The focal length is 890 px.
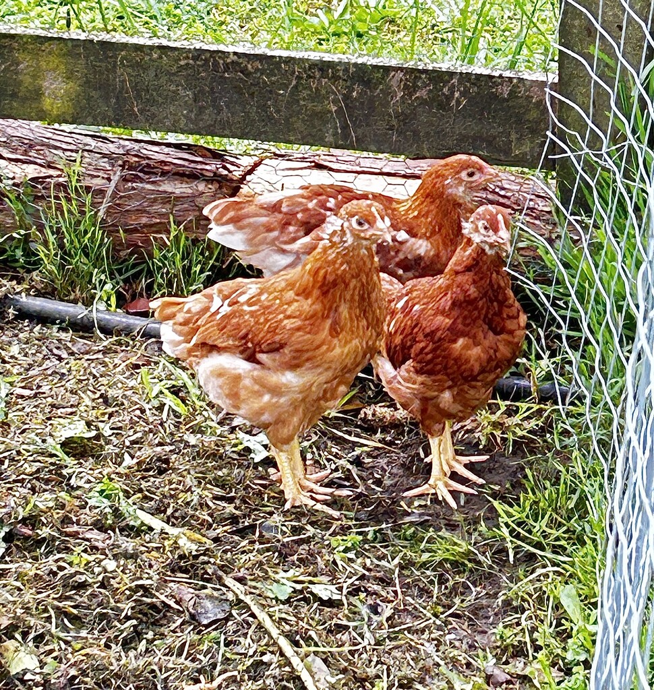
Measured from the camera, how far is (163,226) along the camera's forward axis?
3.26m

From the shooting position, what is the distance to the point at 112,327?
10.5 feet

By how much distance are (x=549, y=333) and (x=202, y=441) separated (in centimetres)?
120

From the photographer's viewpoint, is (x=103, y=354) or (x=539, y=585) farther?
(x=103, y=354)

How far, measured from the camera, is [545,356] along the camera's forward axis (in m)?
2.54

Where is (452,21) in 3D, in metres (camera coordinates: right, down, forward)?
(0.50, -1.29, 3.58)

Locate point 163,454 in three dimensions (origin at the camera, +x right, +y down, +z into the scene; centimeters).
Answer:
(-50, 33, 272)

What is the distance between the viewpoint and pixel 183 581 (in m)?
2.32

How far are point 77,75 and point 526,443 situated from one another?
6.00ft

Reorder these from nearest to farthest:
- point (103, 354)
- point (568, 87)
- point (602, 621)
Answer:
point (602, 621) → point (568, 87) → point (103, 354)

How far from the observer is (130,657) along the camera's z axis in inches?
83.0

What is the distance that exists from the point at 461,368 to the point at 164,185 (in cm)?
139

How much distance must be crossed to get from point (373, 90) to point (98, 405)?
4.33 ft

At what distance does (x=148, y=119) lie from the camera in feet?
9.41

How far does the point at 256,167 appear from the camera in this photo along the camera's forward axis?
3.13 m

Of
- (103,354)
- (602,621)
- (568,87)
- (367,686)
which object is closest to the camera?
(602,621)

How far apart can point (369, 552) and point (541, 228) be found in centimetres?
126

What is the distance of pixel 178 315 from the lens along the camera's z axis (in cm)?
259

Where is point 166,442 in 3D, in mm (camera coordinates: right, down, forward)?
(-498, 302, 2770)

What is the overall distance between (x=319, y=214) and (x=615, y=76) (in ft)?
3.10

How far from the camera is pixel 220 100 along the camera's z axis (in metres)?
2.79

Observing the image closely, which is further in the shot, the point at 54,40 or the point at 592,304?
the point at 54,40

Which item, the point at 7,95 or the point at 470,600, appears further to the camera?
the point at 7,95
